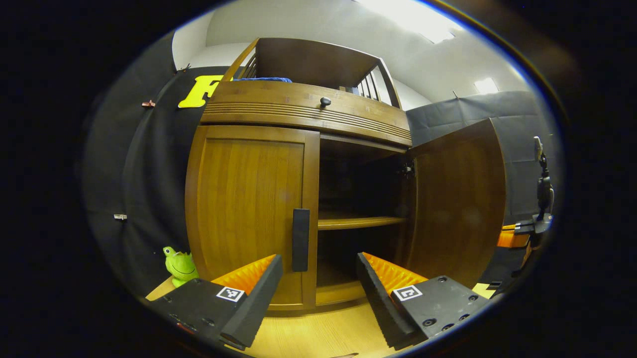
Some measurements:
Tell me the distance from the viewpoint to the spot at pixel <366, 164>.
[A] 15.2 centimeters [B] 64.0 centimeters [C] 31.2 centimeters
B
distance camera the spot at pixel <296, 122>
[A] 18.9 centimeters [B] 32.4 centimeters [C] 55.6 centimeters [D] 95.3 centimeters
B
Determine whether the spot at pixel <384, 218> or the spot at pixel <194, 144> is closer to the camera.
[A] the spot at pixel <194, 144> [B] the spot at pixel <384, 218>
A
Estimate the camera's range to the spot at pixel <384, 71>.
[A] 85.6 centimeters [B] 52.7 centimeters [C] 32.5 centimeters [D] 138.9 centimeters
B
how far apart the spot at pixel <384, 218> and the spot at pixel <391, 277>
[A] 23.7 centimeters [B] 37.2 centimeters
B
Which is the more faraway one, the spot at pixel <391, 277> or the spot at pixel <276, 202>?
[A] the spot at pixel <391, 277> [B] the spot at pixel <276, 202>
B
